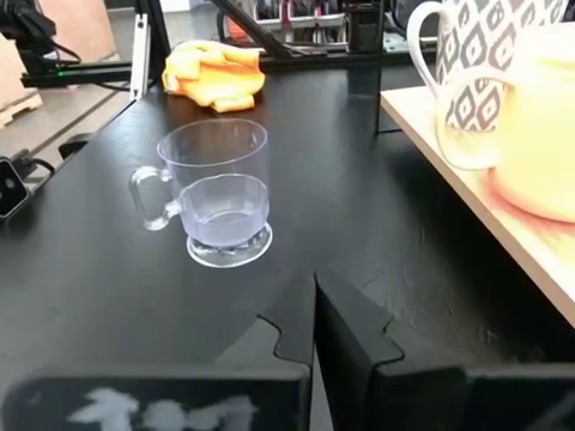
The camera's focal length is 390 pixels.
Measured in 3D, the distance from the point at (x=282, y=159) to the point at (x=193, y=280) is 177 mm.
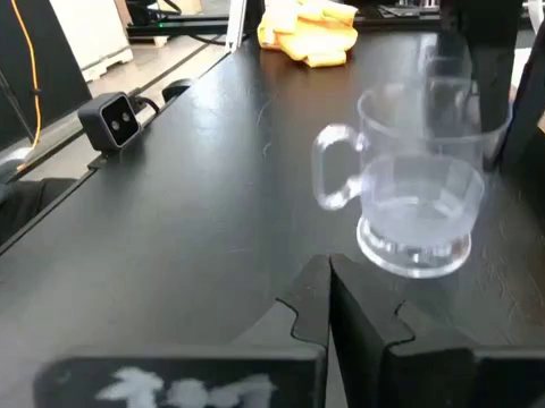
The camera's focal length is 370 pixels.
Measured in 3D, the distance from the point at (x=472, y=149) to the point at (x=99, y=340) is 212 mm.
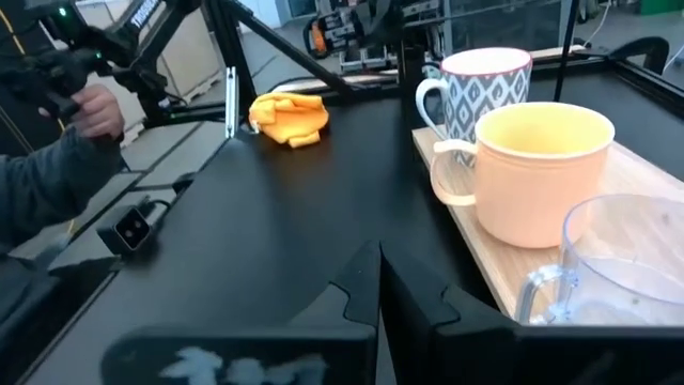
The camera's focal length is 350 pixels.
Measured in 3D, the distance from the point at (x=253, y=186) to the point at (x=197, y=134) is 2581 mm.
